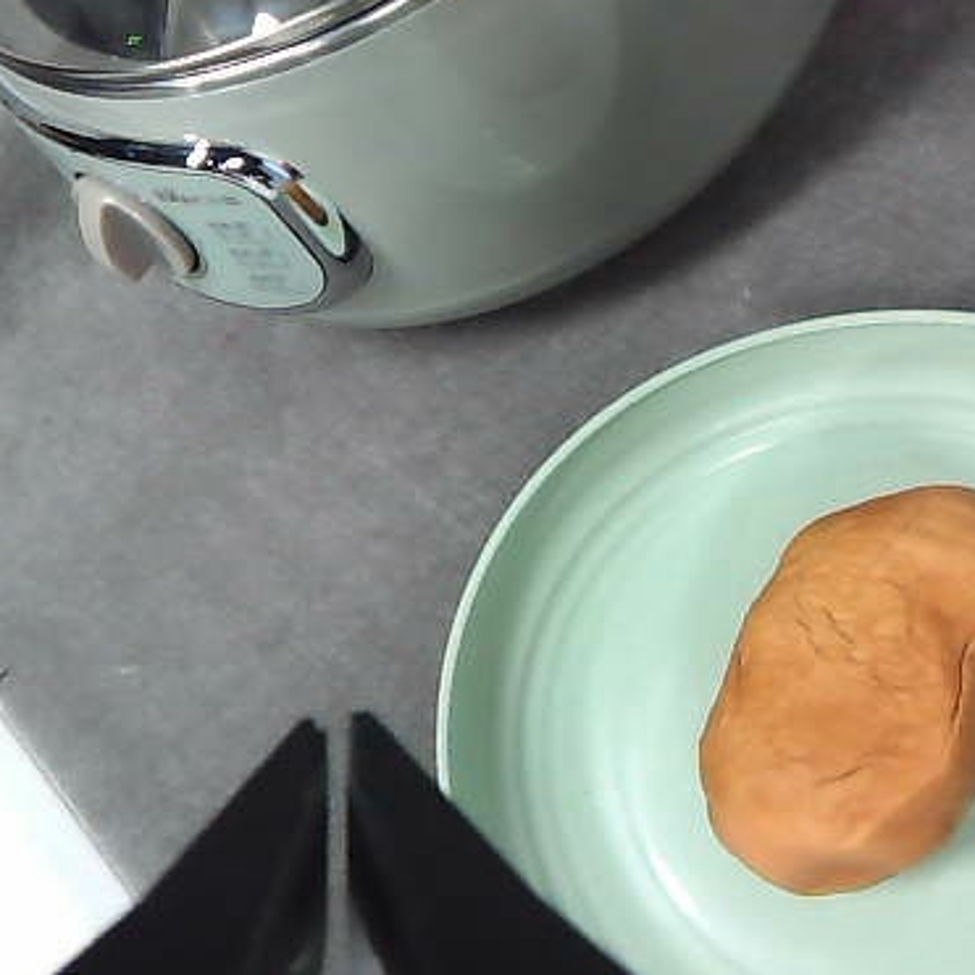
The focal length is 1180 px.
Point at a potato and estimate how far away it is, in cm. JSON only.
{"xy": [892, 647], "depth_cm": 23.1}
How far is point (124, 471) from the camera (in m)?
0.411
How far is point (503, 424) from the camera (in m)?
0.352
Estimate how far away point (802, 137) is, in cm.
34.2
